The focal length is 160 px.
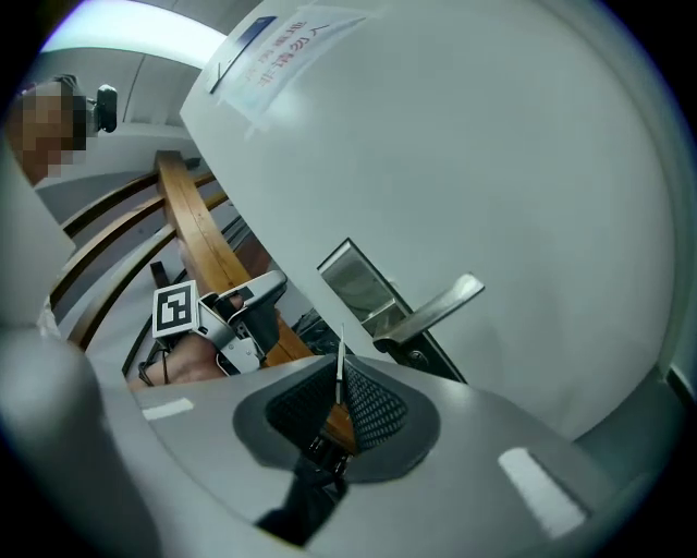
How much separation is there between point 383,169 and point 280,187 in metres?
0.162

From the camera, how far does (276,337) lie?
9.17 inches

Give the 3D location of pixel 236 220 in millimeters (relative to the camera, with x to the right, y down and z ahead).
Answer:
(-2014, -1021, 2570)

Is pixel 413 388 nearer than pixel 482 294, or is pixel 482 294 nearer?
pixel 413 388

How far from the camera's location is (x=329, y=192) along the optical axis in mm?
212

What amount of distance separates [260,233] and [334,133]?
0.204m

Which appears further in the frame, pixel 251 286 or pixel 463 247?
pixel 251 286

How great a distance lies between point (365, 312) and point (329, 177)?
0.653 feet

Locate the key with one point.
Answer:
(340,358)

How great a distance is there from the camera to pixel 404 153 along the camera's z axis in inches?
6.55

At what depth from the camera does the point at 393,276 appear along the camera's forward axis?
0.703ft

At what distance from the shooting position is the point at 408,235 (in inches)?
7.60

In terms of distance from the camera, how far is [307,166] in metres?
0.211

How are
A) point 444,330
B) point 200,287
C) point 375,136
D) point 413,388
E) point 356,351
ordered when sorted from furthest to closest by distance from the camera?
point 200,287 > point 356,351 > point 444,330 > point 375,136 > point 413,388

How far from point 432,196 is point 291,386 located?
0.718 feet

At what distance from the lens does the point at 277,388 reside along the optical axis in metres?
0.062

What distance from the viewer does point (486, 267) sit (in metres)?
0.168

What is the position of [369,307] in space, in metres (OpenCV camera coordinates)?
(0.031, 0.045, 0.234)
